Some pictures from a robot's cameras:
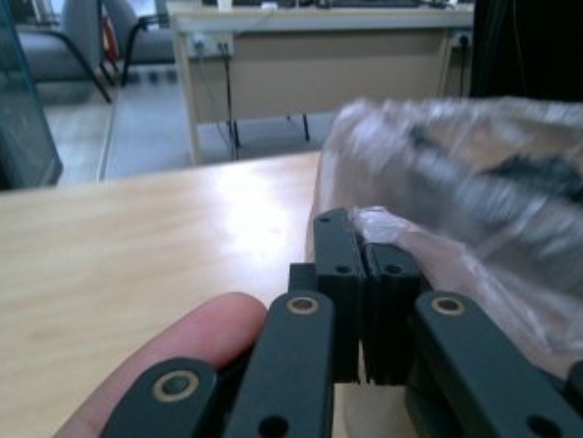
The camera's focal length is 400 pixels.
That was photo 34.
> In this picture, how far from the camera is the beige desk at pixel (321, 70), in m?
about 1.665m
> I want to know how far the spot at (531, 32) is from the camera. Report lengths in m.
about 1.239m
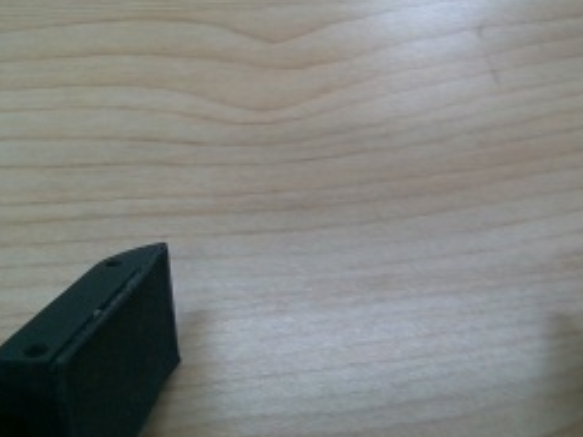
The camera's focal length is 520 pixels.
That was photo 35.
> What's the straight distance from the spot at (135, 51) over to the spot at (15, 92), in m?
about 0.032m
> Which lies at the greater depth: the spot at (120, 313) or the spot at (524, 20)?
the spot at (524, 20)
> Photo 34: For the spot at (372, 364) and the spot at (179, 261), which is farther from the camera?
the spot at (179, 261)
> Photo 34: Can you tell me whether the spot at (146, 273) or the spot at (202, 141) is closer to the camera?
the spot at (146, 273)
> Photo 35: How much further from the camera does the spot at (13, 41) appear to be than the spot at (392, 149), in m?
about 0.027m
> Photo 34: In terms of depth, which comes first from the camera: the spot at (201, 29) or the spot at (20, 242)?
the spot at (20, 242)
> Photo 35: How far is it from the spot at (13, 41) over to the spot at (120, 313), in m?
about 0.111m
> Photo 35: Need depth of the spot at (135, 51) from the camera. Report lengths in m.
about 0.147m
